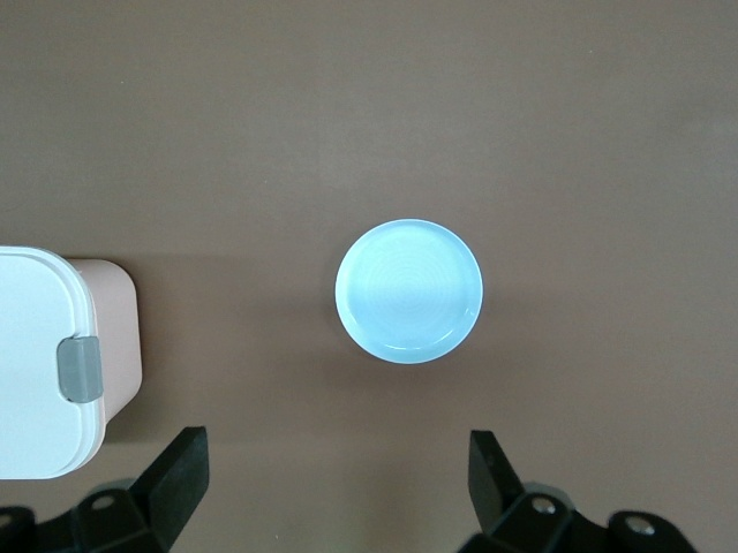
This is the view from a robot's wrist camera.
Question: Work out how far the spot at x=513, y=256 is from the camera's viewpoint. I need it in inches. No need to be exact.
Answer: Roughly 23 in from the viewpoint.

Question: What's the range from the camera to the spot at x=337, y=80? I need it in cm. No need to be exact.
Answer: That's 55 cm.

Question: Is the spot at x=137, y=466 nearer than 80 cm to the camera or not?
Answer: Yes

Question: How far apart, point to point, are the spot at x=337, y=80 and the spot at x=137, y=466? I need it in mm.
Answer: Roughly 584 mm.

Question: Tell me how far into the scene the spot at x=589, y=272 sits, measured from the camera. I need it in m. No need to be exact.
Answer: Somewhere near 0.57 m.

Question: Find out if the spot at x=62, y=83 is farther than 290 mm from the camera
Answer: Yes

